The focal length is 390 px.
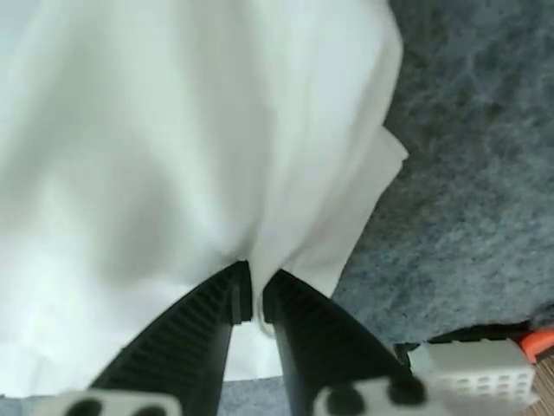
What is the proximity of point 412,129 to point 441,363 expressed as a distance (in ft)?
0.34

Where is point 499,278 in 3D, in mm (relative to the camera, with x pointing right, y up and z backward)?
(86, -28, -147)

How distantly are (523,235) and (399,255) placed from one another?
0.141 feet

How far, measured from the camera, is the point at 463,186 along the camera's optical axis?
11.5 cm

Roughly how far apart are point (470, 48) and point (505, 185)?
0.05 m

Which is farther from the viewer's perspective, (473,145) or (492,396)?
(492,396)

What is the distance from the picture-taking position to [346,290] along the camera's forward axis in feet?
0.46

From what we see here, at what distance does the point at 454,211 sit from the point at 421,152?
28 mm

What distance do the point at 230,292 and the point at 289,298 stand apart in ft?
0.07

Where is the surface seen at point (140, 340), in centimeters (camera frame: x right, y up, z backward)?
(-4.1, -4.3, -12.6)

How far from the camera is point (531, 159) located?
112 mm

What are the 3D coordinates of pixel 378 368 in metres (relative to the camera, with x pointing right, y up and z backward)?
(0.033, -0.049, -0.118)

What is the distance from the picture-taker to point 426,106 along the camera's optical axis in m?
0.10

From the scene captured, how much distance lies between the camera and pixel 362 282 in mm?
138

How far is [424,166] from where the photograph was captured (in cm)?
10.8

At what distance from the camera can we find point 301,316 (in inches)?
5.46

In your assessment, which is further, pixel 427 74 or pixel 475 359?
pixel 475 359

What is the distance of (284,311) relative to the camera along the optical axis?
14.4 centimetres

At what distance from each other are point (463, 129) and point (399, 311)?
0.08 meters

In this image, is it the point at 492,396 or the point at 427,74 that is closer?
the point at 427,74

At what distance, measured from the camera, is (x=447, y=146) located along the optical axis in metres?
0.10
